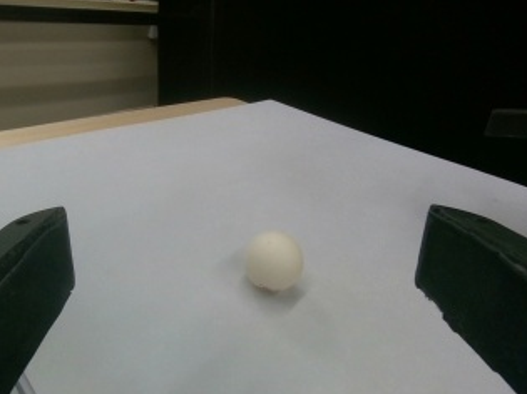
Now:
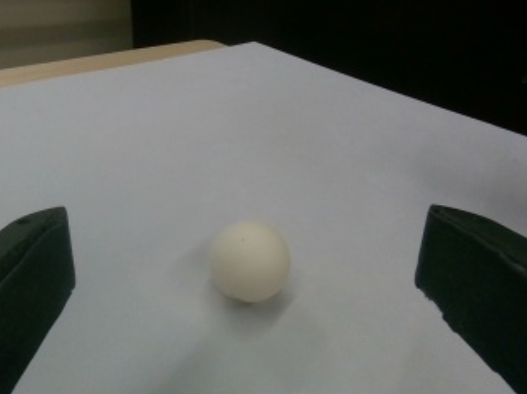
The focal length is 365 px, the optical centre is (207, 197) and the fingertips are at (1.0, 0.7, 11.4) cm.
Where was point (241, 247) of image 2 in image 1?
[268, 247]
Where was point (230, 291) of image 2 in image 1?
[259, 281]
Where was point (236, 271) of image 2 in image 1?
[264, 264]
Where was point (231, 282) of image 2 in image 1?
[261, 274]
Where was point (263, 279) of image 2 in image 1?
[285, 271]
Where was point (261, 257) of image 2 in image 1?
[283, 255]
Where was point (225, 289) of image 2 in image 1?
[255, 280]
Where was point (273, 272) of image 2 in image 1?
[292, 266]
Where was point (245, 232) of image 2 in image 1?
[270, 238]
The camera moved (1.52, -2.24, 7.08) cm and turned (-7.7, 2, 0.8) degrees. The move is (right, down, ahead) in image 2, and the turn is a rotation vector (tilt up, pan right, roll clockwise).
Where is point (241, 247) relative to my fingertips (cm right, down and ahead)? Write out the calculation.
In image 1: (268, 247)
Lens distortion: small
With the camera's turn undone = (268, 247) rotated by (7.7, -2, -0.8) degrees = (255, 197)
Shift in y = 197 − 247 = -50 px
Pixels from centre = 197 − 197 = 0 px
Depth = (focal length × move down − pixels from centre × move ahead) / shift = (365 × (-2.24) − 0 × 7.08) / (-50) = (-817.6 − 0) / (-50) = -817.6 / (-50) = 16.4 cm
Right of the camera = (x − centre x) × depth / focal length = (241 − 207) × 16.4 / 365 = 1.5 cm
Down from the camera = (y − centre y) × depth / focal length = (247 − 197) × 16.4 / 365 = 2.2 cm
Offset = (right, down, depth) − fingertips = (1.5, 2.2, 16.4) − (1.0, 0.7, 11.4) = (0.5, 1.5, 5.0) cm
Between the fingers? no
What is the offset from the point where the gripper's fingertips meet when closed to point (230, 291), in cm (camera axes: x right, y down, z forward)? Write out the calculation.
In image 1: (259, 281)
Lens distortion: small
With the camera's turn undone = (259, 281) rotated by (7.7, -2, -0.8) degrees = (246, 230)
Shift in y = 230 − 291 = -61 px
Pixels from centre = 230 − 197 = 33 px
Depth = (focal length × move down − pixels from centre × move ahead) / shift = (365 × (-2.24) − 33 × 7.08) / (-61) = (-817.6 − 233.64) / (-61) = -1051.24 / (-61) = 17.2 cm
Right of the camera = (x − centre x) × depth / focal length = (230 − 207) × 17.2 / 365 = 1.1 cm
Down from the camera = (y − centre y) × depth / focal length = (291 − 197) × 17.2 / 365 = 4.4 cm
Offset = (right, down, depth) − fingertips = (1.1, 4.4, 17.2) − (1.0, 0.7, 11.4) = (0.1, 3.7, 5.8) cm
Between the fingers? no
